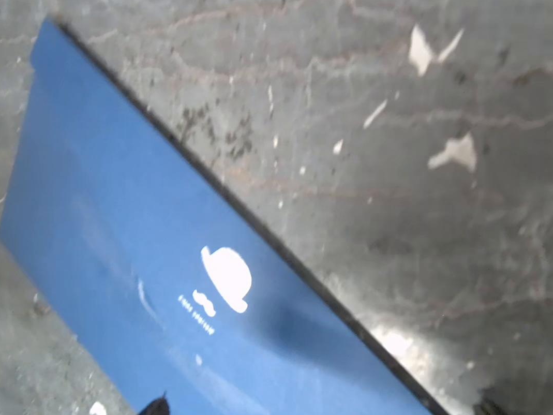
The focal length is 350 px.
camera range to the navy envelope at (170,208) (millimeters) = 131
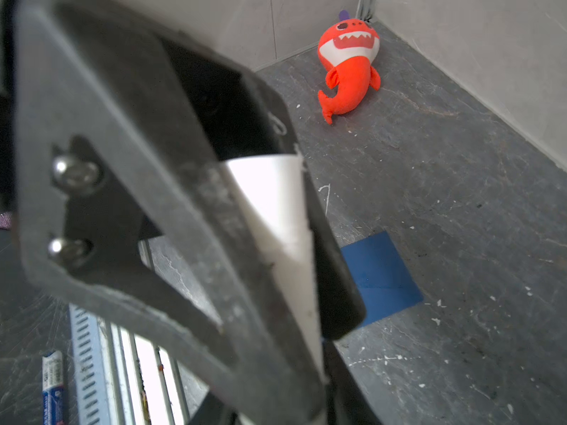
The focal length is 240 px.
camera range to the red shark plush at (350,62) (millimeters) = 471
